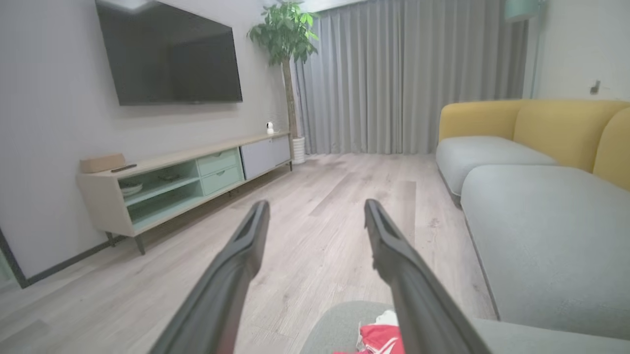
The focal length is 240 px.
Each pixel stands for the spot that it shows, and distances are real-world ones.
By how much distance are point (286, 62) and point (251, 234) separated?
3.467 meters

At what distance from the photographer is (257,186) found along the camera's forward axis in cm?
257.4

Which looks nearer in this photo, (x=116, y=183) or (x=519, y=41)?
(x=116, y=183)

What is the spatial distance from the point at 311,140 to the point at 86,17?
3.054 meters

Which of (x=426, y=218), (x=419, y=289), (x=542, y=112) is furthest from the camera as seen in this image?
(x=542, y=112)

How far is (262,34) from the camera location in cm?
278.2

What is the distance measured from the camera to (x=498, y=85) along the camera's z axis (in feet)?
9.590

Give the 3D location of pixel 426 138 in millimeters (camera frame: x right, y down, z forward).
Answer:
(1579, -700, 3403)

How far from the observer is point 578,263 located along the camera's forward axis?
0.530 m

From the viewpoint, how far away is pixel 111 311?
3.299 ft

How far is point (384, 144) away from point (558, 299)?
10.921ft

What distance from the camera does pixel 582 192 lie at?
33.49 inches

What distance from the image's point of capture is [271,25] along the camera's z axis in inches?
108.56

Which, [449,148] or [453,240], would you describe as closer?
[453,240]

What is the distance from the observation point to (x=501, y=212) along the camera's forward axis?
0.861 metres

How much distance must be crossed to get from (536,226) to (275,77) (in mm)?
3281

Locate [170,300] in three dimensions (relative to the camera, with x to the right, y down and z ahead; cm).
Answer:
(-64.9, 50.8, 105.2)

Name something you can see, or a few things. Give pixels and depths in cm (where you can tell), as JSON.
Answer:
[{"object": "yellow-backed sofa", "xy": [531, 147]}, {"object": "low TV cabinet", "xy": [187, 171], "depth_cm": 180.1}, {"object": "garment", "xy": [381, 339], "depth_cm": 33.6}]
